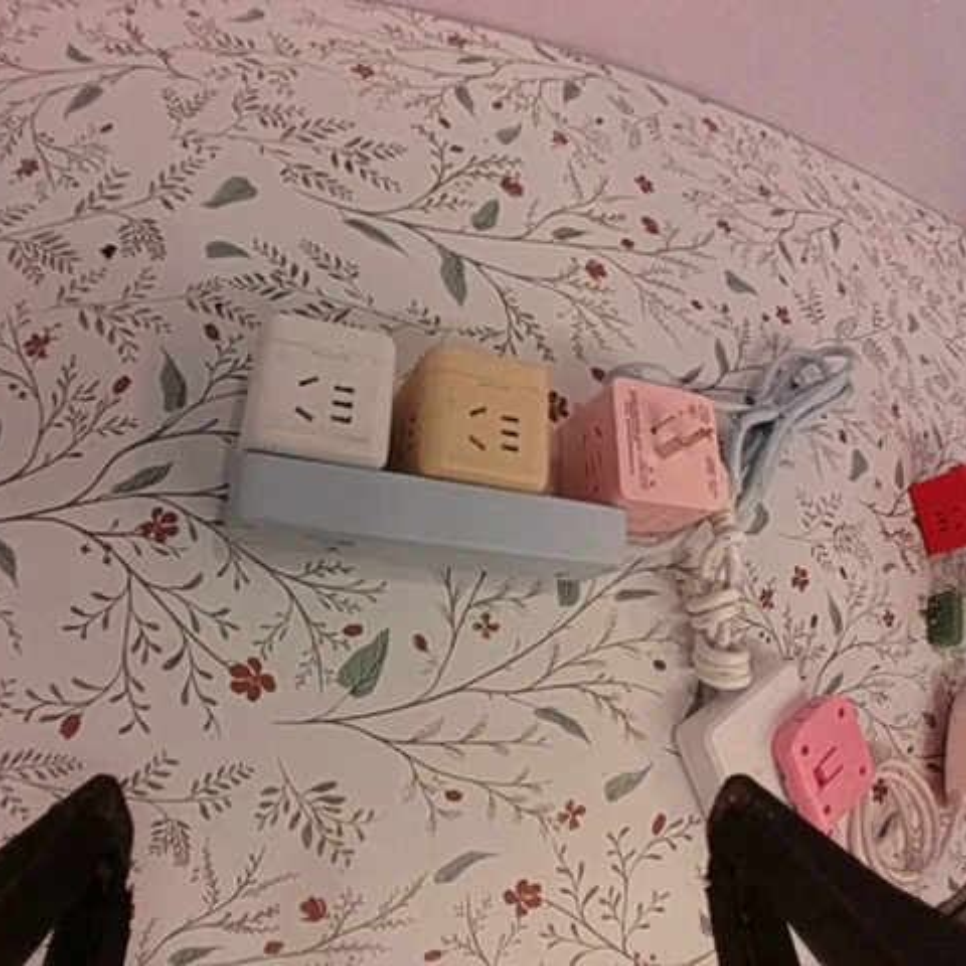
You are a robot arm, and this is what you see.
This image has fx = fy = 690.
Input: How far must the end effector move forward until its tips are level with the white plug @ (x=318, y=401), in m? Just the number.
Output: 0.184
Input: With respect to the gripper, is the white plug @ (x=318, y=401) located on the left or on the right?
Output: left
